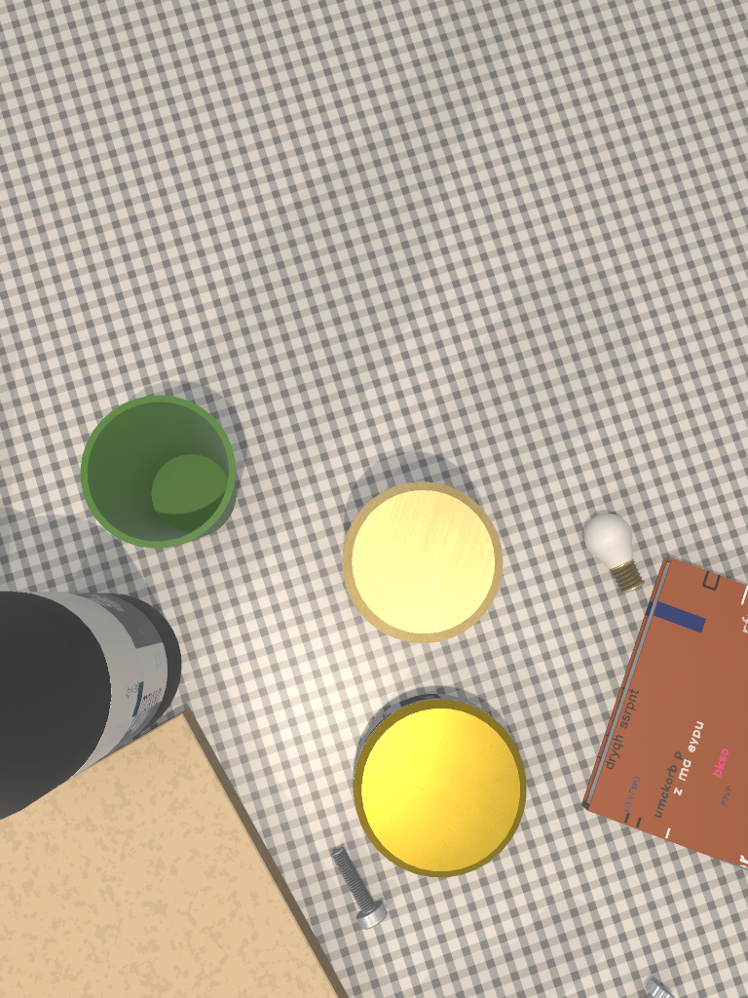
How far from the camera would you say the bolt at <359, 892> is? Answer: approximately 481 mm
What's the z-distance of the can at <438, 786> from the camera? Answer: approximately 463 mm
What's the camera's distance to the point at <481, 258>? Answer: approximately 527 mm
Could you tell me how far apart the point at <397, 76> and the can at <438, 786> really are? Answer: approximately 384 mm
